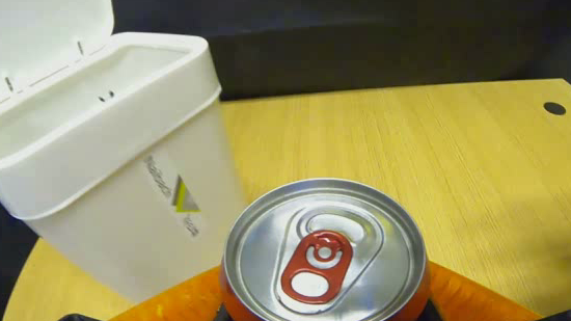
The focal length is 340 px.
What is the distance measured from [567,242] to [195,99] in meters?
0.462

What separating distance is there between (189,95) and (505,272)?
388 mm

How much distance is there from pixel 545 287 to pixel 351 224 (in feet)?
1.143

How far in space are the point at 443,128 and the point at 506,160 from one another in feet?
0.434

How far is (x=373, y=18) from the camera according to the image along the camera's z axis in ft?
1.694

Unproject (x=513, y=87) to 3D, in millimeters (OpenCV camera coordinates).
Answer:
(502, -173, 594)

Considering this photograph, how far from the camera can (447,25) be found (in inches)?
19.92

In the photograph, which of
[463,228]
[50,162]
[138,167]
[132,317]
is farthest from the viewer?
[463,228]

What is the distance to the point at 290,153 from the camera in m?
0.551

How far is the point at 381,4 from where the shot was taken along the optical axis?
0.496 meters

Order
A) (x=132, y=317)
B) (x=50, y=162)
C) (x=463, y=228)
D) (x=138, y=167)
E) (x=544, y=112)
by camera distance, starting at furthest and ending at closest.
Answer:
(x=544, y=112) → (x=463, y=228) → (x=138, y=167) → (x=50, y=162) → (x=132, y=317)

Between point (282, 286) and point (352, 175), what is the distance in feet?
1.322

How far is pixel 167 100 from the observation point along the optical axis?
0.219 metres

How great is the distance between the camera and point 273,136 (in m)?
0.595

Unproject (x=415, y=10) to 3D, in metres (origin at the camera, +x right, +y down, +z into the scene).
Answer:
(0.225, -0.296, 0.495)

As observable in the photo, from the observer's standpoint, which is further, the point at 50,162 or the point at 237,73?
the point at 237,73

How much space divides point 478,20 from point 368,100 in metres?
0.285

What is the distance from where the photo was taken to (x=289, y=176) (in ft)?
1.669

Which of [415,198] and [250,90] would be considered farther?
[250,90]

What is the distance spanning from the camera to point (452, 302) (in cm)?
9.8

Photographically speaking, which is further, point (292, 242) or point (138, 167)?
point (138, 167)

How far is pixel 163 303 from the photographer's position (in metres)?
0.107

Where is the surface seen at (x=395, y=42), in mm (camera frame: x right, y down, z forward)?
(197, -243, 544)
